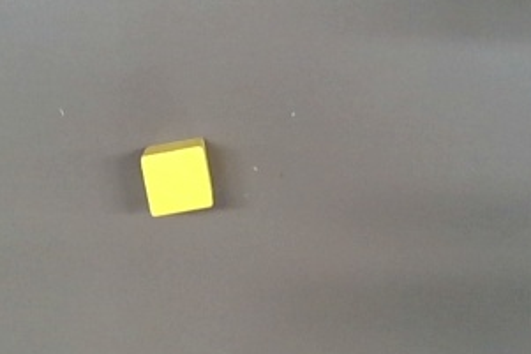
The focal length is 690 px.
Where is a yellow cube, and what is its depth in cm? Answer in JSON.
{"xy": [177, 175], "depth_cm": 53.0}
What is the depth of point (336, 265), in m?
0.595
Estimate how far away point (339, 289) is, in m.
0.600
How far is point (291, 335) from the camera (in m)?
0.608
